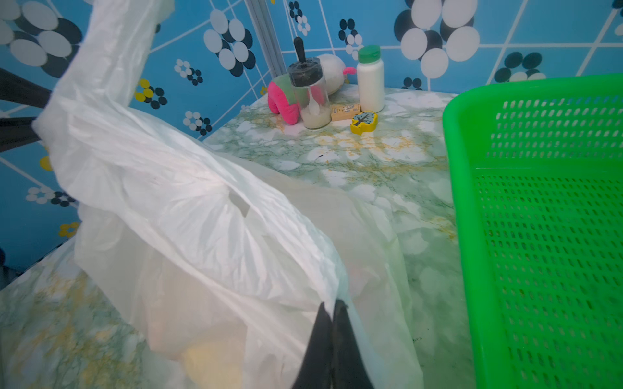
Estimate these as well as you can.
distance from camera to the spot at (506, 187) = 27.0 centimeters.
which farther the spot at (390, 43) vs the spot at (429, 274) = The spot at (390, 43).
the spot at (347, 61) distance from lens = 56.0 centimeters.
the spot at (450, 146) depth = 20.6 centimeters.
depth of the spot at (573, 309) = 18.3 centimeters.
